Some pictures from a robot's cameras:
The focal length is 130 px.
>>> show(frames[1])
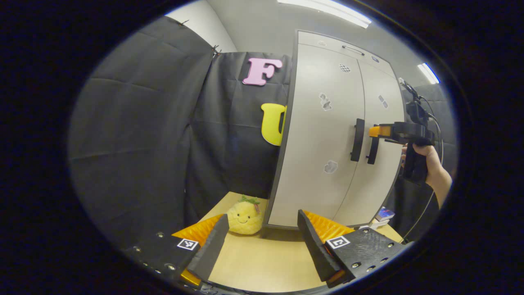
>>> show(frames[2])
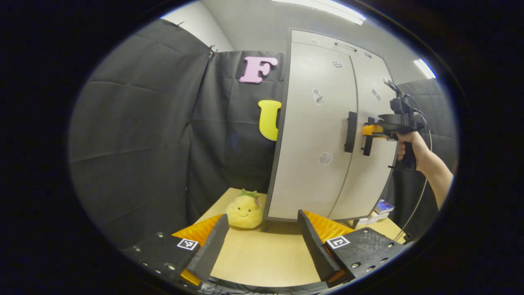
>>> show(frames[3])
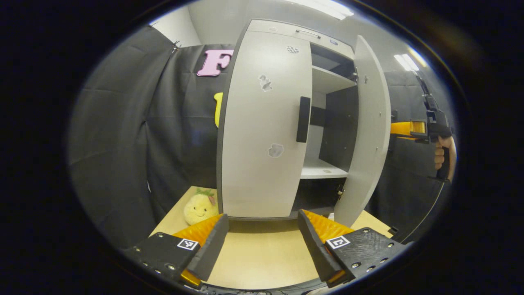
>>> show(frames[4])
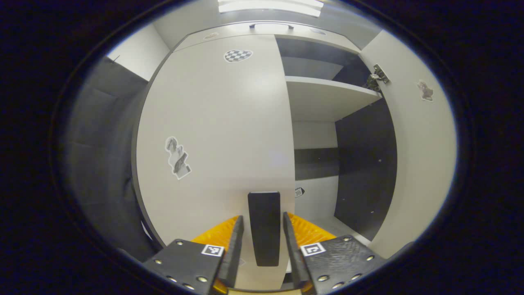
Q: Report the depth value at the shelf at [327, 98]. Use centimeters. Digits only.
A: 25.3
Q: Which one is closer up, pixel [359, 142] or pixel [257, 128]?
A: pixel [257, 128]
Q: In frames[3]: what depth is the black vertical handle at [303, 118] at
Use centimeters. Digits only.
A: 36.1
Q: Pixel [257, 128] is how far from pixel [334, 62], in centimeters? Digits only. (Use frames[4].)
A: 39.5
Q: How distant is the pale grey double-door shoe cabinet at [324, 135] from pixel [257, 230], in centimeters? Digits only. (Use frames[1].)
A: 54.4
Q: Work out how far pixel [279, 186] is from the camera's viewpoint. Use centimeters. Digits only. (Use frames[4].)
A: 15.6
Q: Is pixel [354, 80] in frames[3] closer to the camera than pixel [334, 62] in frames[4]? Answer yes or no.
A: no
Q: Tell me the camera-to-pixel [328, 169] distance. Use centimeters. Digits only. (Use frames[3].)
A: 54.3
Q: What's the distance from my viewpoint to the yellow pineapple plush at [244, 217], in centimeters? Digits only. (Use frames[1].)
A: 49.7
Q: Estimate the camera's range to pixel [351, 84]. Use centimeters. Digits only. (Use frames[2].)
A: 35.4
